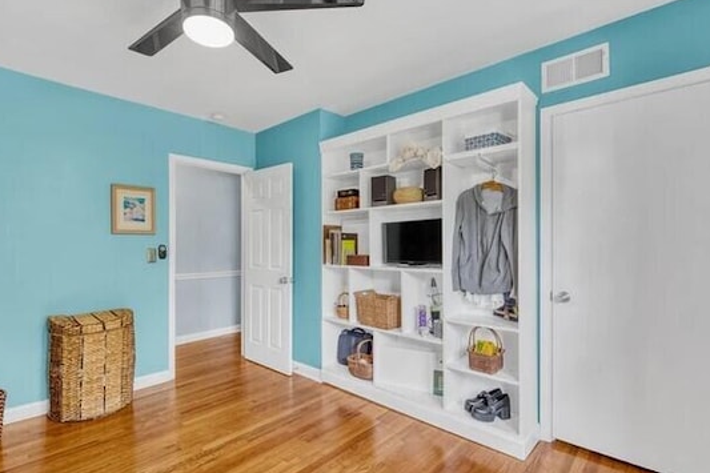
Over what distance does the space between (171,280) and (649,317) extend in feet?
11.9

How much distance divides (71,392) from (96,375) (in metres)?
0.18

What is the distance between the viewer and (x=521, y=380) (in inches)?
92.2

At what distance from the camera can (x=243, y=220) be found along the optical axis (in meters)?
4.16

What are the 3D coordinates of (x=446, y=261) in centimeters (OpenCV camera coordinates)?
(64, 18, 268)

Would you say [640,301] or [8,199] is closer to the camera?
[640,301]

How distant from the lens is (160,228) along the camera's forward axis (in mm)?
3469

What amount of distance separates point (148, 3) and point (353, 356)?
2824 mm

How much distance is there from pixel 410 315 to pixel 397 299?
0.54ft

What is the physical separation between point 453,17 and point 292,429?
2.75 metres

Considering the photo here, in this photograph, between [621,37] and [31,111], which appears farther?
[31,111]

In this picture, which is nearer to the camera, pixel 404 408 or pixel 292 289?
pixel 404 408

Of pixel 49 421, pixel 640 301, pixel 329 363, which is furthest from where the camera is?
pixel 329 363

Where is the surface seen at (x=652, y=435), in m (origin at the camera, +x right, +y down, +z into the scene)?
(1.62, 1.08, 2.09)

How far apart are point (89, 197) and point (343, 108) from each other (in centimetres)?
229

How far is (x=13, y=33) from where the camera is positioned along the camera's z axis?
225 centimetres

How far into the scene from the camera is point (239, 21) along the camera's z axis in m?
1.67

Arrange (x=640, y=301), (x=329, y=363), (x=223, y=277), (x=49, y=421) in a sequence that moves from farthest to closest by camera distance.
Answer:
1. (x=223, y=277)
2. (x=329, y=363)
3. (x=49, y=421)
4. (x=640, y=301)

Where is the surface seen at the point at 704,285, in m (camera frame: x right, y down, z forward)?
(1.76, 0.25, 1.97)

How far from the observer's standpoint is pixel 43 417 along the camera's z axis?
2.70 metres

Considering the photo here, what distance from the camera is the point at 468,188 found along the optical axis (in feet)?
9.17

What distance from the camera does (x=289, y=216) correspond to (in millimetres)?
3654

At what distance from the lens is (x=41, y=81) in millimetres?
2820
